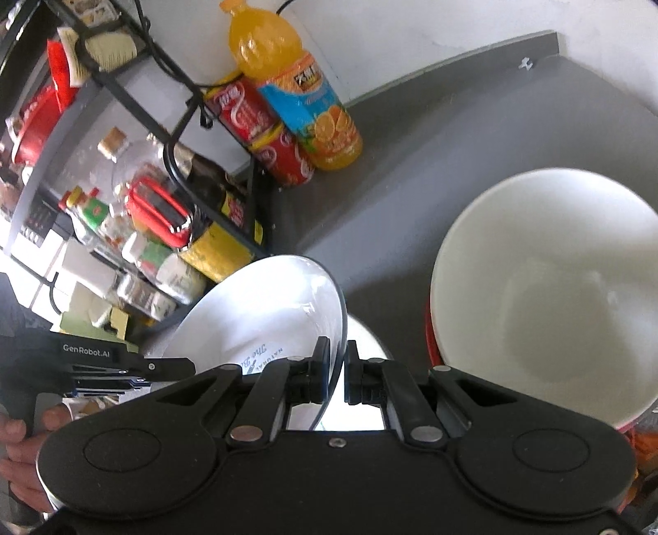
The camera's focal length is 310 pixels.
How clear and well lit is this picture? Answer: The picture is fairly sharp and well lit, with a bright patch near the left edge.
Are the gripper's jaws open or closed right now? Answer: Slightly open
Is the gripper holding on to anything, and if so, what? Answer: It appears to be gripping the rim of a white bowl between its two fingertips.
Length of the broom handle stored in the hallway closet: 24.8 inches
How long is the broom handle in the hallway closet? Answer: The broom handle is 24.8 inches long.
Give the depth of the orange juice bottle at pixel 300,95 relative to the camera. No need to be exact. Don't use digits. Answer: twelve inches
